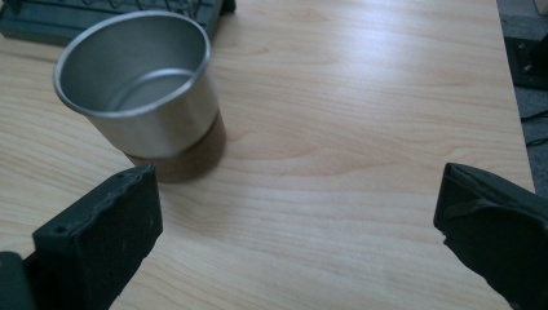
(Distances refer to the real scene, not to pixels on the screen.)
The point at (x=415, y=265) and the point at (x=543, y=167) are 111.8 centimetres apart.
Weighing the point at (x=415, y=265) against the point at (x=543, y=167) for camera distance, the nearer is the point at (x=415, y=265).
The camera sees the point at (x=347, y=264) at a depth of 16.7 centimetres.
